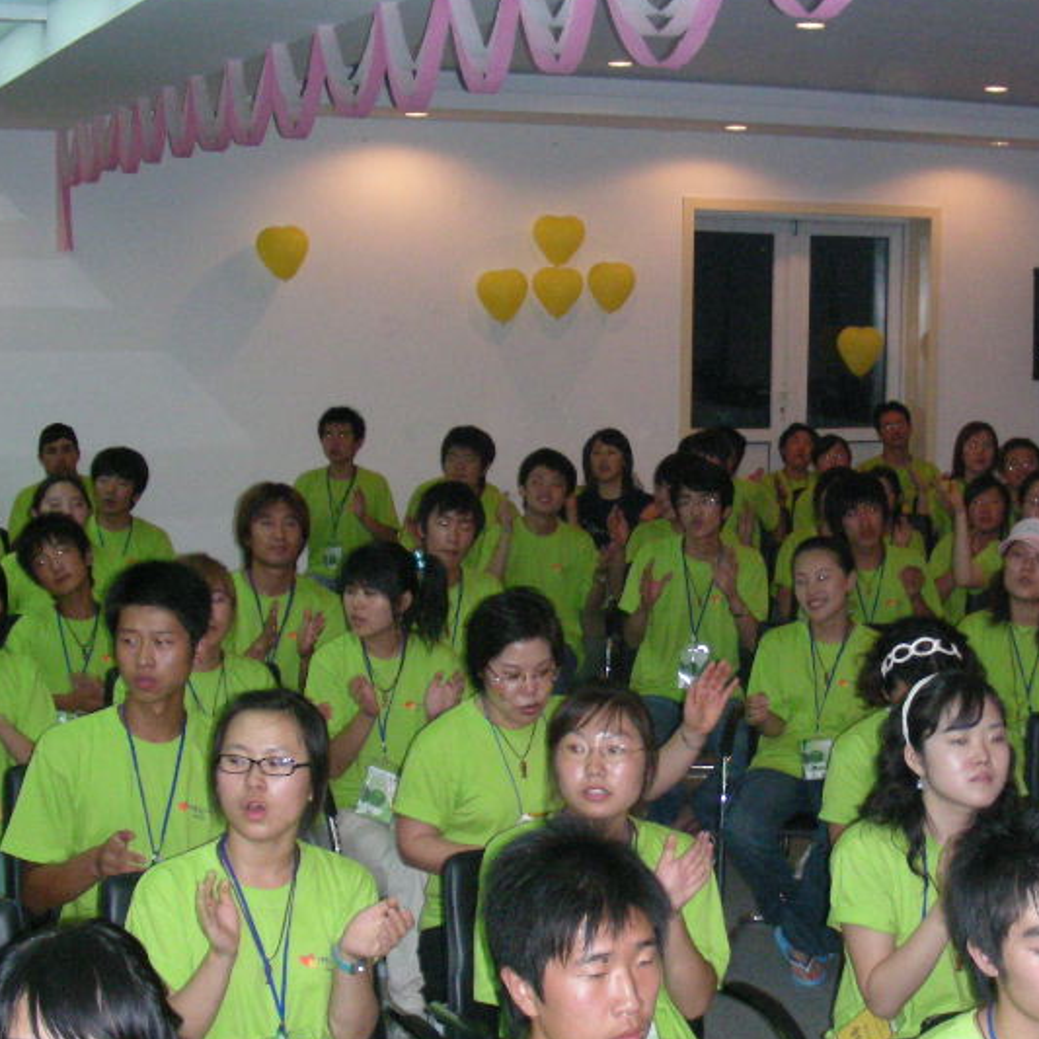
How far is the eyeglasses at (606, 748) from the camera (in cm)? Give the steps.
Edges: (554, 751), (647, 753)
Actual size ≈ 15.6 cm
Apparent size = √((647 − 554)² + (753 − 751)²) = 93 px
Focal length ≈ 2190 px
Depth = focal length × actual size ÷ apparent size = 2190 × 15.6 ÷ 93 = 367.4 cm
